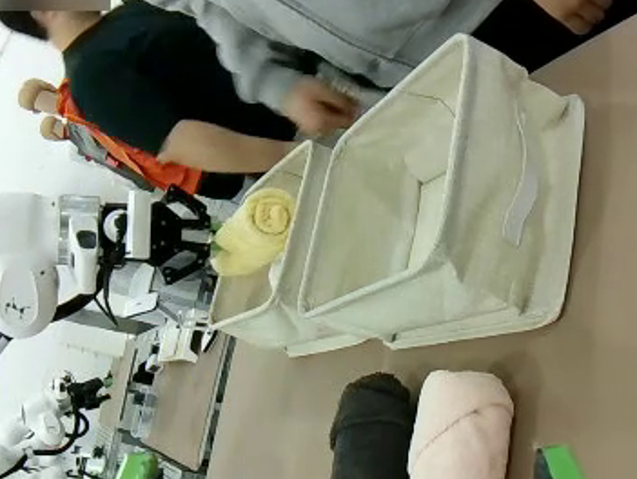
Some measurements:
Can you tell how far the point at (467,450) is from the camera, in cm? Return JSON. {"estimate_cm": 46.4}
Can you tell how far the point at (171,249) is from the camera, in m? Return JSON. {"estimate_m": 0.819}
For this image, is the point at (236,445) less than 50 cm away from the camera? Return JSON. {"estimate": false}
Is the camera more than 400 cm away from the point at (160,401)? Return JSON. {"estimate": false}
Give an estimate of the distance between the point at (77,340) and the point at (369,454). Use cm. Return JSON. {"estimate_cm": 445.7}
